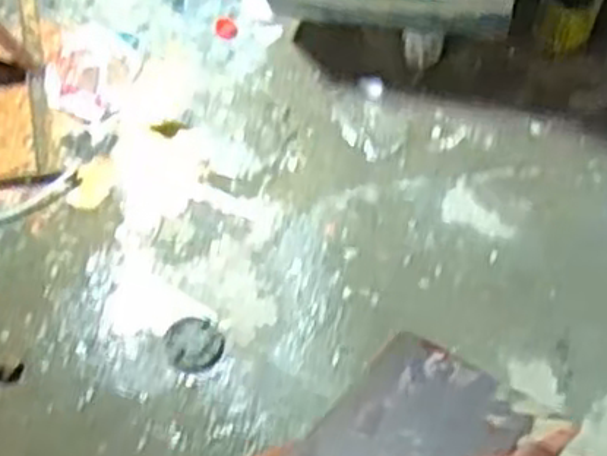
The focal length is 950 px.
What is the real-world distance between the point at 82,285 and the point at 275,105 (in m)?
0.450

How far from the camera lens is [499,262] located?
1544mm

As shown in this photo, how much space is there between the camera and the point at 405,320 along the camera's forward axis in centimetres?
150.1

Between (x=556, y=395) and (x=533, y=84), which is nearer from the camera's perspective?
(x=556, y=395)

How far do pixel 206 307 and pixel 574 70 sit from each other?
2.525 ft

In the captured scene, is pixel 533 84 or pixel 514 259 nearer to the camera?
pixel 514 259

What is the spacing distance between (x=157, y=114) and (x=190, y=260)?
0.930ft

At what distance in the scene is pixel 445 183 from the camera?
1607 millimetres

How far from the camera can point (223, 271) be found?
5.079 feet

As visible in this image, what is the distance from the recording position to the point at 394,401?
0.461 metres

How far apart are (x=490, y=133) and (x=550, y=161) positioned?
11.5 cm

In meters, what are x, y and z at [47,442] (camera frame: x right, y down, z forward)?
(-0.379, 0.319, 1.428)

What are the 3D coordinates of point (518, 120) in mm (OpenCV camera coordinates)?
(378, -188, 1668)

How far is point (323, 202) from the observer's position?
5.249 feet

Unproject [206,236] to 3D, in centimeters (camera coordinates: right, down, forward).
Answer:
(-15.6, 1.5, 157.8)

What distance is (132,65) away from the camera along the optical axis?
1.730m

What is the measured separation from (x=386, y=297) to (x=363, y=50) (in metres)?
0.452

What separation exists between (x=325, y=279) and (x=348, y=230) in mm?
97

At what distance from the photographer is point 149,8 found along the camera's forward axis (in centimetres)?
177.3

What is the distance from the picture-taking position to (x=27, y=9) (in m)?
1.769

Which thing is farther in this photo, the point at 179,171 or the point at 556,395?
the point at 179,171
